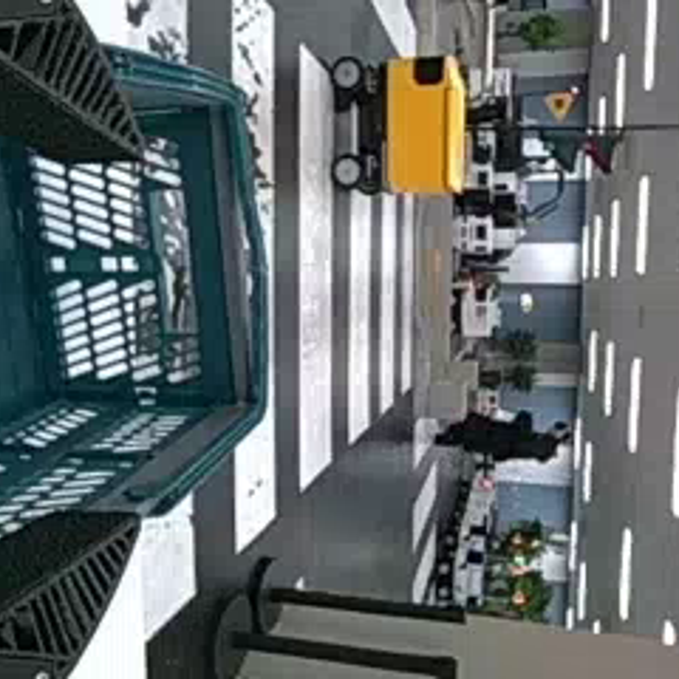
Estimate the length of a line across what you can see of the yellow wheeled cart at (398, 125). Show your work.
Real size ≈ 69.7 cm
Endpoints: (398, 60), (398, 190)
Size in pixels = 190 - 60 = 130 px
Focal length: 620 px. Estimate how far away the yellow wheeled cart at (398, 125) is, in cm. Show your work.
Depth = focal length × real size / size in pixels = 620 × 69.7 / 130 = 332.4 cm
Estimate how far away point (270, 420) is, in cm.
274.8
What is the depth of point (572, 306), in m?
13.666
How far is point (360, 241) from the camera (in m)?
4.187
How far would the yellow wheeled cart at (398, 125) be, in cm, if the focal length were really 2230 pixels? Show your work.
Depth = focal length × real size / size in pixels = 2230 × 69.7 / 130 = 1195.6 cm
